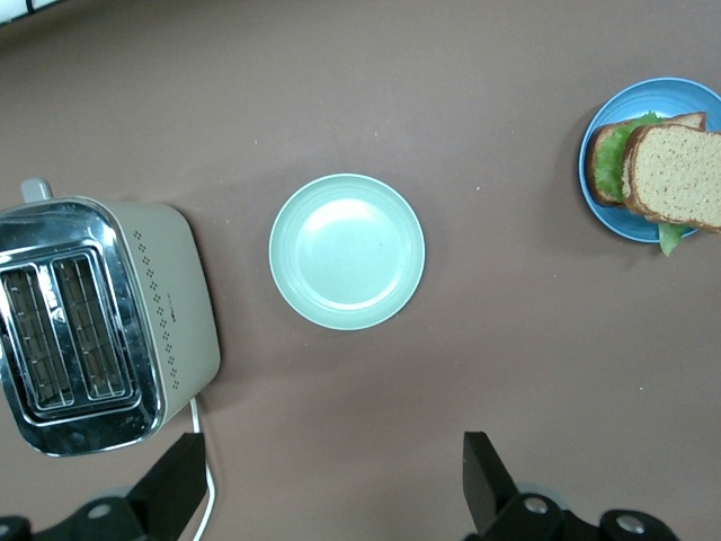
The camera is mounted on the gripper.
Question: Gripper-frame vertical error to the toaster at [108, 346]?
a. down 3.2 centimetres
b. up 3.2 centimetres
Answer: a. down 3.2 centimetres

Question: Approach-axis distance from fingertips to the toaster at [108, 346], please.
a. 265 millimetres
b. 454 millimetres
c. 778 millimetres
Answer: a. 265 millimetres

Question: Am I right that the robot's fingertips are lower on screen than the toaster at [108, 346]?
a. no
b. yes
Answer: b. yes

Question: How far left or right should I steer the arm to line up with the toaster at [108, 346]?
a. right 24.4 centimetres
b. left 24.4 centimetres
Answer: b. left 24.4 centimetres

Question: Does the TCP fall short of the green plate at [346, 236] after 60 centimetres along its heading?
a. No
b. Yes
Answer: a. No

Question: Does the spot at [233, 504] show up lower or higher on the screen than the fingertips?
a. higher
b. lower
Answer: b. lower

